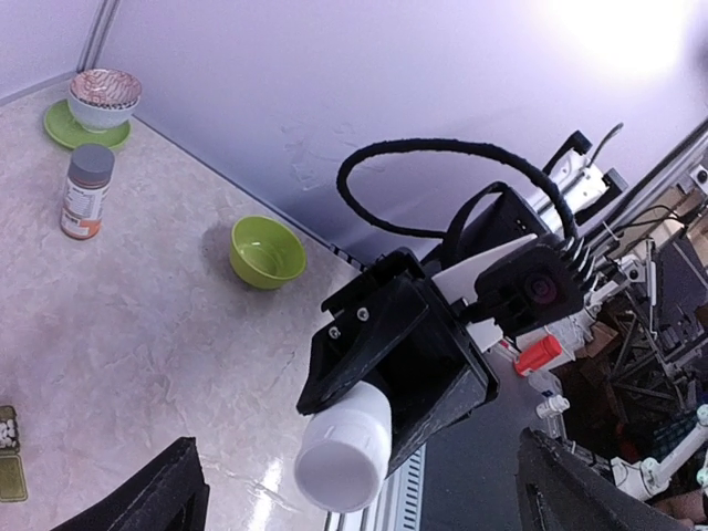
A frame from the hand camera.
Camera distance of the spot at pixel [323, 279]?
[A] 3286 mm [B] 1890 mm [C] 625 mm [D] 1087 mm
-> [C] 625 mm
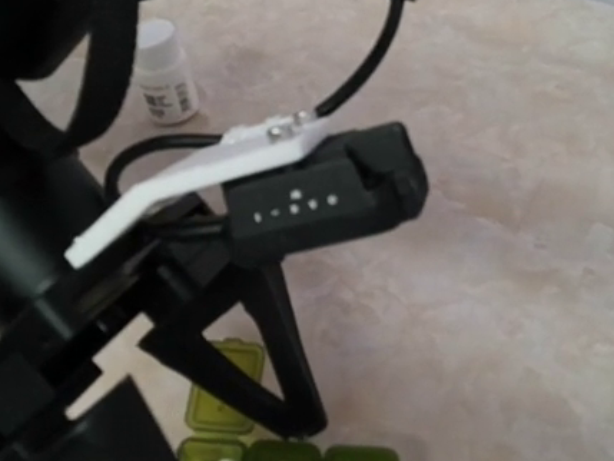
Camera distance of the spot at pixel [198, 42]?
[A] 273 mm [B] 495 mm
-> [B] 495 mm
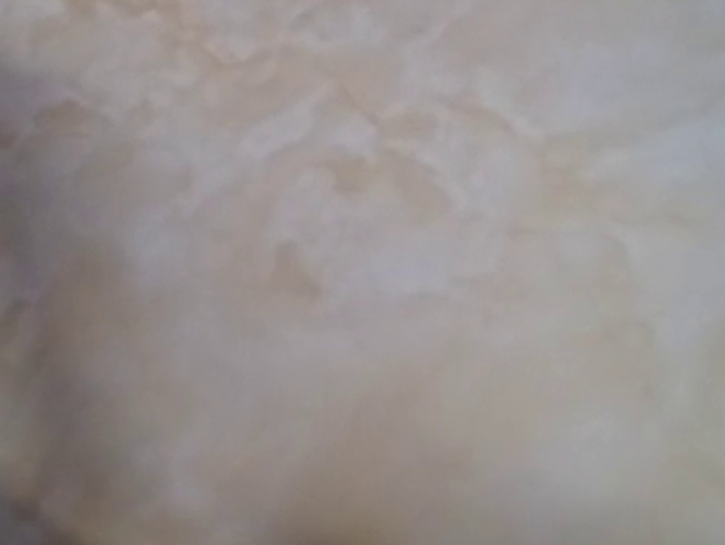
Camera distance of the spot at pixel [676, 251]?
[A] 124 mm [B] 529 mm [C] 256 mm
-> [A] 124 mm
